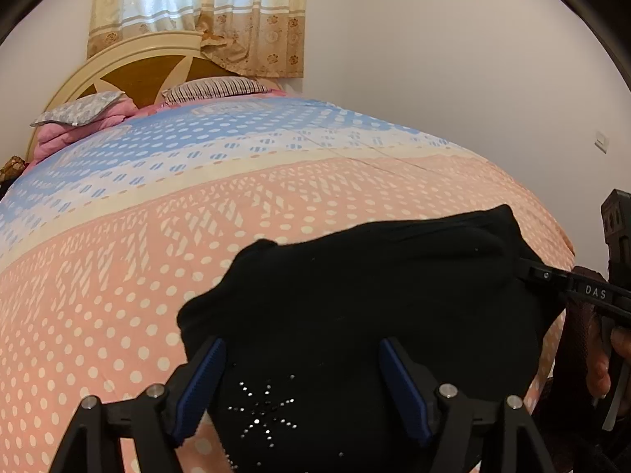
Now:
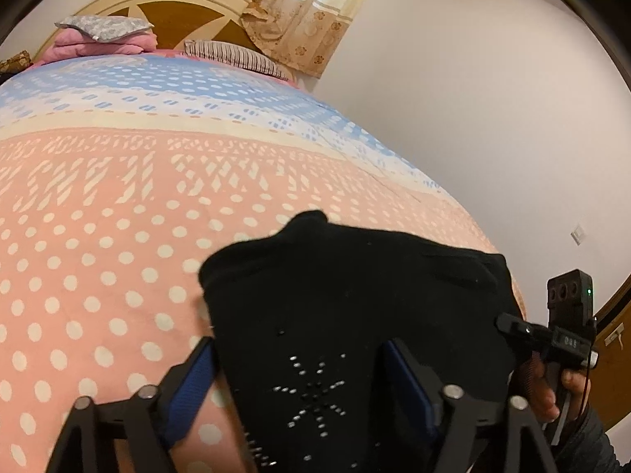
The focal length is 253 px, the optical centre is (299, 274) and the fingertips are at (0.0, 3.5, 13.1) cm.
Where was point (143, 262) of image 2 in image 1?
[147, 322]
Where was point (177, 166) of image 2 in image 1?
[166, 231]
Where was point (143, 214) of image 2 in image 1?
[144, 284]
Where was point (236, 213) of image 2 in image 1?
[214, 259]
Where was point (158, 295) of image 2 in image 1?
[159, 344]
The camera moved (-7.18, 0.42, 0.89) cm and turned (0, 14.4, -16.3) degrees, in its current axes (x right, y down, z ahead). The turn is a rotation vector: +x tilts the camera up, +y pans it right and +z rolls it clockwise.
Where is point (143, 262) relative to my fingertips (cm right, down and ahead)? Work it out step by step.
Match in image 1: (147, 322)
Lens distortion: too large to triangulate
Depth by eye ≈ 12.2 cm
Right of the camera ≈ -8.7 cm
Down from the camera ≈ -0.7 cm
Offset = (right, down, depth) - fingertips = (-8.7, -0.7, 12.2) - (0.0, 3.5, 13.1) = (-8.7, -4.2, -0.9) cm
Between the fingers? no
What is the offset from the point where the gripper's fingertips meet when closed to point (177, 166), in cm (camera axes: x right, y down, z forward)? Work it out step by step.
Match in image 1: (166, 231)
Lens distortion: noticeable, but triangulation still works here
With the camera's turn undone = (166, 231) rotated by (0, -14.4, 16.3) degrees = (94, 171)
Disparity in x = 94 - 177 = -83 px
Pixels from centre = 94 - 299 = -205 px
Depth = (focal length * move right - pixels from centre * move ahead) / disparity = (253 * (-7.18) - (-205) * 0.89) / (-83) = (-1816.54 - (-182.45)) / (-83) = -1634.09 / (-83) = 19.7 cm
Right of the camera ≈ -11.1 cm
Down from the camera ≈ -9.9 cm
Offset = (right, down, depth) - fingertips = (-11.1, -9.9, 19.7) - (0.0, 3.5, 13.1) = (-11.1, -13.4, 6.6) cm
Between the fingers? no
